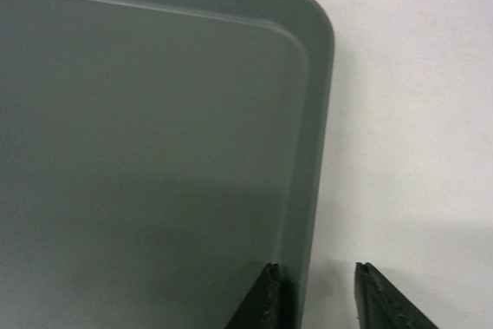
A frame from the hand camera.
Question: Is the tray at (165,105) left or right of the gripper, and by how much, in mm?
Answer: 53 millimeters to the left

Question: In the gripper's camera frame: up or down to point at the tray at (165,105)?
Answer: up

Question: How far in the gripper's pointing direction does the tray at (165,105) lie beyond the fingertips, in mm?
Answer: roughly 49 millimeters

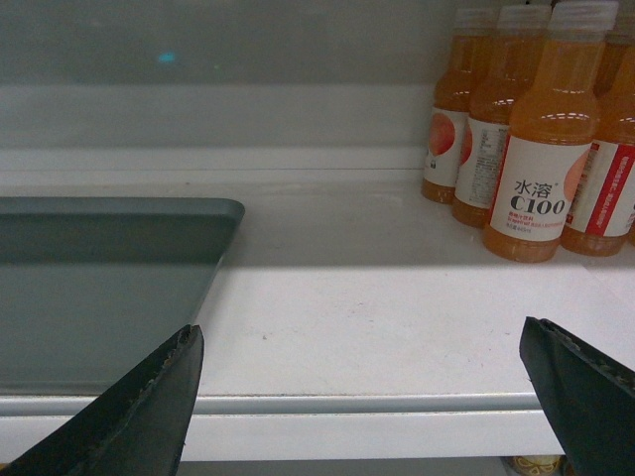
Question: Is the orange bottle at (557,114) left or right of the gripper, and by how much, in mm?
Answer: 166 millimeters to the right

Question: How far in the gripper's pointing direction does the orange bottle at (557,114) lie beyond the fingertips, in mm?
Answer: roughly 239 millimeters

